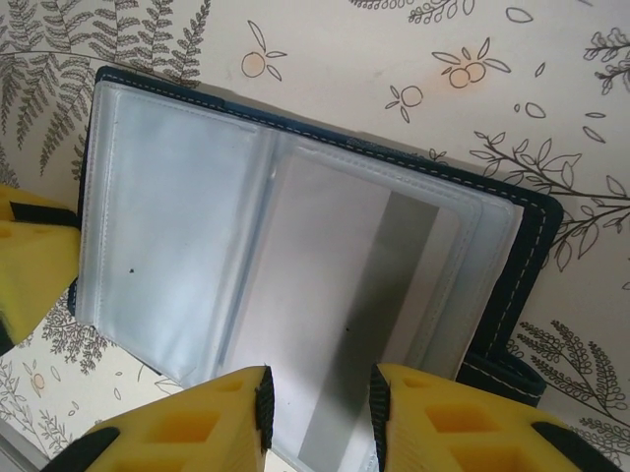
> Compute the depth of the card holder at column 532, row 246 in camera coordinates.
The card holder at column 532, row 246 sits about 0.093 metres away.
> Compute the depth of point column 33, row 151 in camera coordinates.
Point column 33, row 151 sits about 0.168 metres away.
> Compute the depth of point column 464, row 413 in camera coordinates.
Point column 464, row 413 sits about 0.071 metres away.
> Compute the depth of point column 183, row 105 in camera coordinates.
Point column 183, row 105 sits about 0.123 metres away.
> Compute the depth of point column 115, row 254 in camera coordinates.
Point column 115, row 254 sits about 0.140 metres away.
